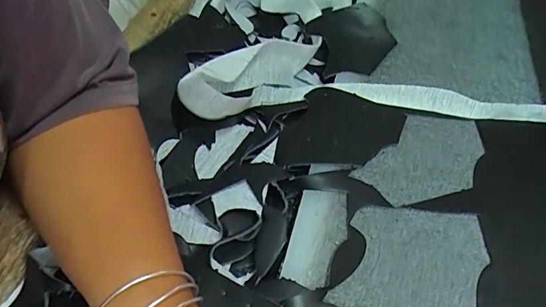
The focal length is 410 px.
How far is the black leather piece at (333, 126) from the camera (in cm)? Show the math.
Opposite edges: (283, 130), (402, 128)
Actual span ≈ 11.8 cm
Apparent span = √((402 − 283)² + (130 − 128)²) = 119 px
Depth = focal length × actual span / apparent span = 410 × 11.8 / 119 = 40.7 cm
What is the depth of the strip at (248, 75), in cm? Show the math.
Opposite edges: (178, 98), (320, 44)
Actual span ≈ 15.9 cm
Apparent span = √((320 − 178)² + (98 − 44)²) = 152 px
Depth = focal length × actual span / apparent span = 410 × 15.9 / 152 = 42.9 cm
